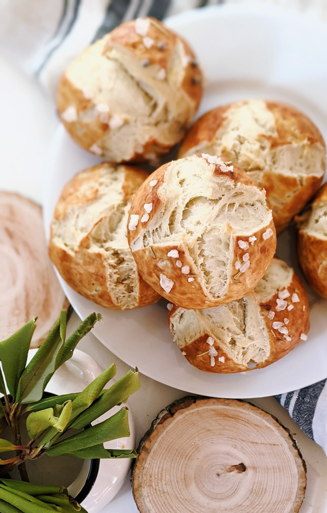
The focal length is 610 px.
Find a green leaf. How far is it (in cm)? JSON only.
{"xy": [82, 401], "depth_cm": 33.7}
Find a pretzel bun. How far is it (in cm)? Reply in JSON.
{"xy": [200, 232], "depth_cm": 35.6}
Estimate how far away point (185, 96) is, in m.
0.42
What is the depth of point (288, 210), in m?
0.42
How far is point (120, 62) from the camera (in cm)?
41.8
